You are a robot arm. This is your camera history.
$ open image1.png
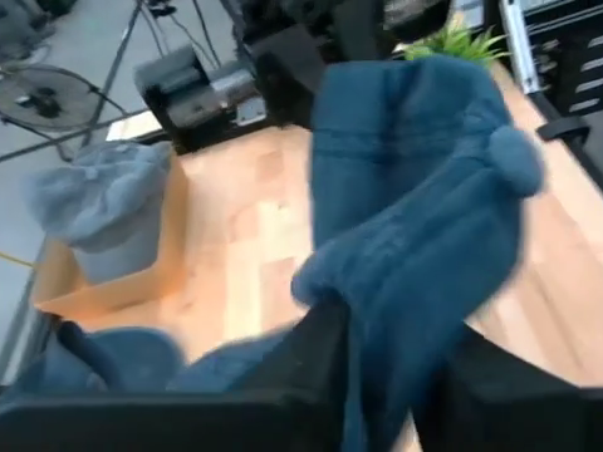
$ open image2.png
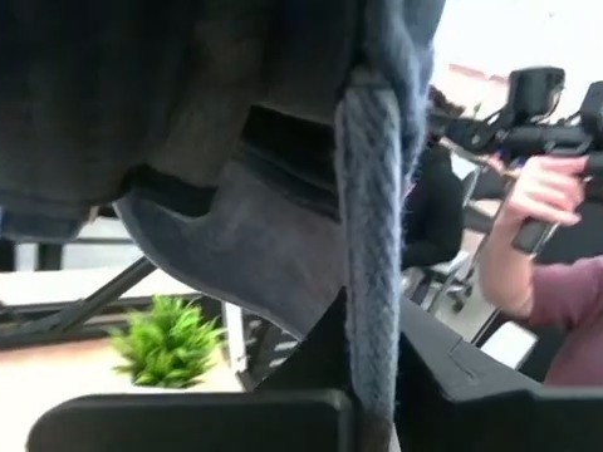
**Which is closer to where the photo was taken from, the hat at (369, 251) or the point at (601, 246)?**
The hat at (369, 251)

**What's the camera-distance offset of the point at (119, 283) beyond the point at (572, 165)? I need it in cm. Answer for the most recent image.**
18.2 centimetres

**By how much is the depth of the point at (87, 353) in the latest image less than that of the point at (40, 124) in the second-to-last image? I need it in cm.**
186.1 centimetres

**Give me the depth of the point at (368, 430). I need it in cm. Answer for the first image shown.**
8.5 centimetres

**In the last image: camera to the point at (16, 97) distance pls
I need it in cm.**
8.1 centimetres

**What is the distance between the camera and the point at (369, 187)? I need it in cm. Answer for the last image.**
6.0 centimetres

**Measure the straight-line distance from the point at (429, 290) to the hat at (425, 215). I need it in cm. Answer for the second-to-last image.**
1.6 centimetres

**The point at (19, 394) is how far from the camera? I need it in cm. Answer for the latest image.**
50.2 centimetres

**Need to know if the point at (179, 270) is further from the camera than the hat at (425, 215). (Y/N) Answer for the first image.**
Y

